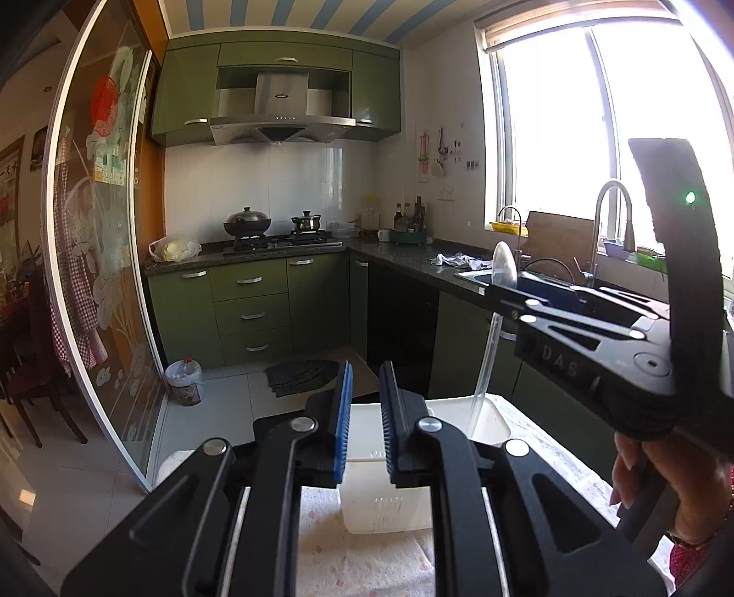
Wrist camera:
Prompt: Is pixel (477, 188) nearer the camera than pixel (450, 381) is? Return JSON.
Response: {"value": false}

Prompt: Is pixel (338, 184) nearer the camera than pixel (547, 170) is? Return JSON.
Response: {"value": false}

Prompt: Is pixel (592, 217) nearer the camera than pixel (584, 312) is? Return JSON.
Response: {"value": false}

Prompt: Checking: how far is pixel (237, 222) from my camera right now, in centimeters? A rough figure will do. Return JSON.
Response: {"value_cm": 159}

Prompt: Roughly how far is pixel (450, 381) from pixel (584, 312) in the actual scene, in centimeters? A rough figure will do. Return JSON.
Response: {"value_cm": 93}

